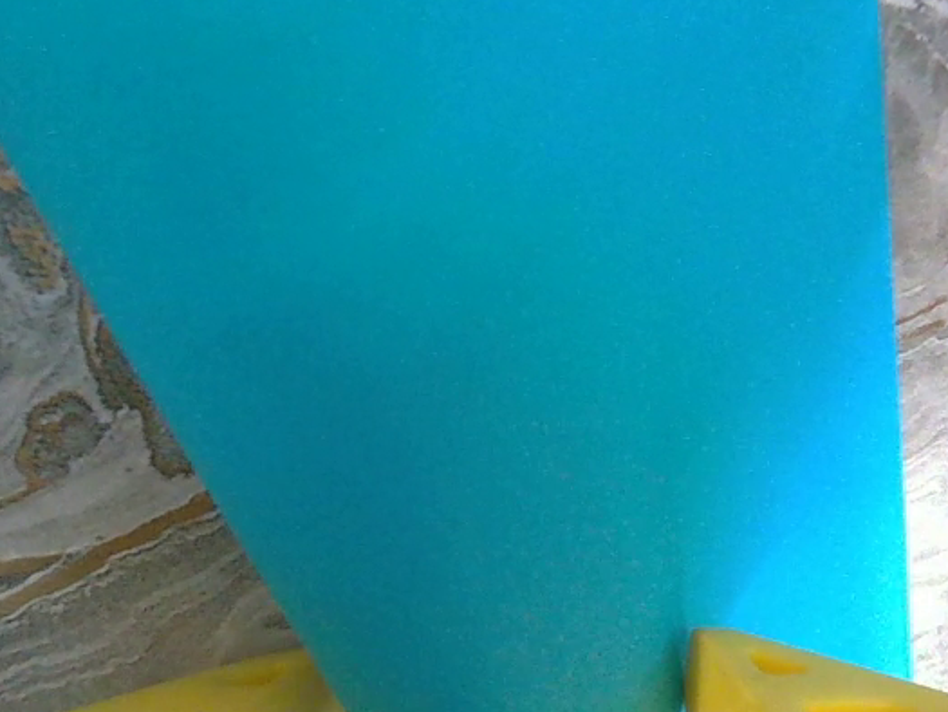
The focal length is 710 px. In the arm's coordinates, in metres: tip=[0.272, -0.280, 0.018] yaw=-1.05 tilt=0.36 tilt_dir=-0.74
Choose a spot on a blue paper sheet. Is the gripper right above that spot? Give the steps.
Blue paper sheet: pixel (490, 271)
Where the gripper would land: (506, 670)
Error right in the picture ≈ -0.002 m
Error up in the picture ≈ 0.052 m
Picture right, in the arm's axes = (cos(yaw), sin(yaw)) = (cos(-1.05), sin(-1.05)) = (0.498, -0.867)
Picture up, in the arm's axes = (-sin(yaw), cos(yaw)) = (0.867, 0.498)
Move = error right × picture right + error up × picture up = -0.002 × (0.498, -0.867) + 0.052 × (0.867, 0.498) = (0.044, 0.028) m
Goal = tip + move = (0.272, -0.280) + (0.044, 0.028) = (0.316, -0.252) m
Length of the move = √(0.044² + 0.028²) = 0.052 m
Lined up (within 0.02 m)? 0.052 ≥ 0.02, so no
